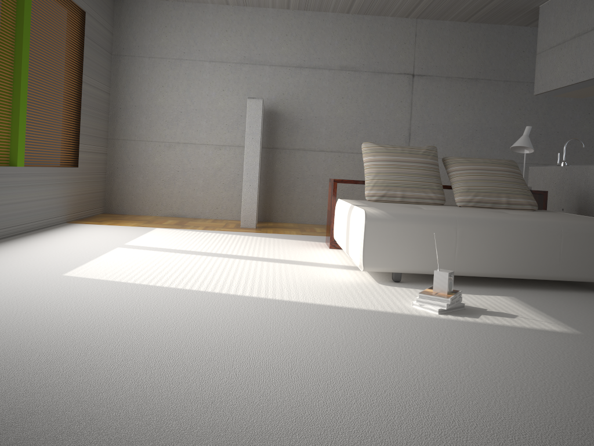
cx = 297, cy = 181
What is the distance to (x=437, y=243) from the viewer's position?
12.1 ft

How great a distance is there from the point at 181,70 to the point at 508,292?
18.3ft

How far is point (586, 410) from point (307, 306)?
59.3 inches

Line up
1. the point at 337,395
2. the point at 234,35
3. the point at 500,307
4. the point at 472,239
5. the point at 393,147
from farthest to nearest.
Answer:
the point at 234,35 → the point at 393,147 → the point at 472,239 → the point at 500,307 → the point at 337,395

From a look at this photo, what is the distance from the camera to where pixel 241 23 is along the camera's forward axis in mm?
7530

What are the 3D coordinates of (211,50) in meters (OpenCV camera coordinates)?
(-1.25, -1.92, 7.52)

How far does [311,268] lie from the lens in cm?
412

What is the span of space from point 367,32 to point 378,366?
631 centimetres

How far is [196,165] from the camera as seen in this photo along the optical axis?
755 centimetres

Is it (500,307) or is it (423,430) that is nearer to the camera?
(423,430)

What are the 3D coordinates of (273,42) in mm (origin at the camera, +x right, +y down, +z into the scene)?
(-346, -2050, 7559)

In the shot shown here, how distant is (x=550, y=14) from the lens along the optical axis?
6.53m

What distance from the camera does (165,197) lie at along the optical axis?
24.7 feet

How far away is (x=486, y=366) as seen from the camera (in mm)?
2156

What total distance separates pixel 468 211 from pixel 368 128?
358 cm

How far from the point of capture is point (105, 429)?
147 centimetres

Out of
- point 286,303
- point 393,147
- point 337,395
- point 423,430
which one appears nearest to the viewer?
point 423,430

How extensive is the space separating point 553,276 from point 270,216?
4.50m

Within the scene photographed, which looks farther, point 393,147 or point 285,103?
point 285,103

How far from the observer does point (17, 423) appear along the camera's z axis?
4.86 ft

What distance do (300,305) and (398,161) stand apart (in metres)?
2.51

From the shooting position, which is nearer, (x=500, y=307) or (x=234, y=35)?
(x=500, y=307)

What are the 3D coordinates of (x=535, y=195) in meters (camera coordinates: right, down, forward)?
(2.56, 0.15, 5.52)
